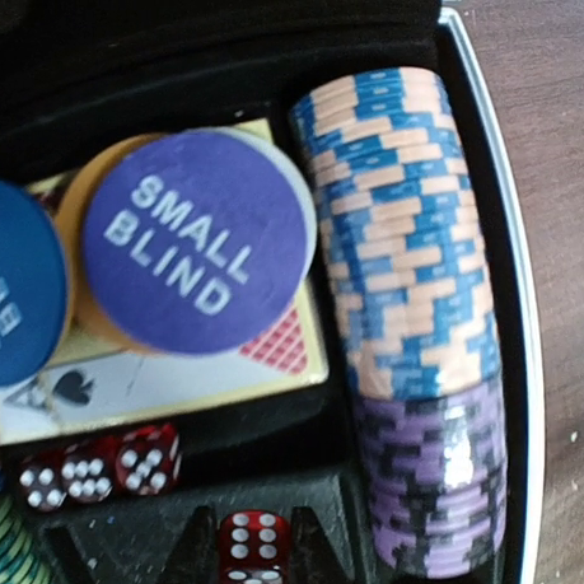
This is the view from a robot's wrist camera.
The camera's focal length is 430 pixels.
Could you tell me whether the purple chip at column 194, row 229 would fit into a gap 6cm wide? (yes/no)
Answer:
yes
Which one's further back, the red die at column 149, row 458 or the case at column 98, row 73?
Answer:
red die
